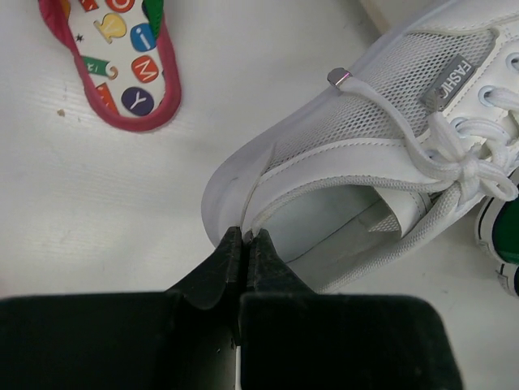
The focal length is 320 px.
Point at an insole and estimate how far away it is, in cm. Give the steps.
Pixel: (112, 32)
Edge pixels: (85, 63), (155, 41)
Span in the image = √((155 − 85)² + (63 − 41)²) = 73 px
Physical span ≈ 6.1 cm
Depth = focal length × physical span / span in the image = 320 × 6.1 / 73 = 26.7 cm
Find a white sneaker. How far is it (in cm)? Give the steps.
Pixel: (353, 182)
Edge pixels: (333, 70), (435, 235)
Span in the image = √((435 − 333)² + (235 − 70)²) = 194 px
Physical span ≈ 8.3 cm
Depth = focal length × physical span / span in the image = 320 × 8.3 / 194 = 13.7 cm
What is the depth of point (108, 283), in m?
0.34
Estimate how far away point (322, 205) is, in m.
0.16
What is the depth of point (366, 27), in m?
0.34
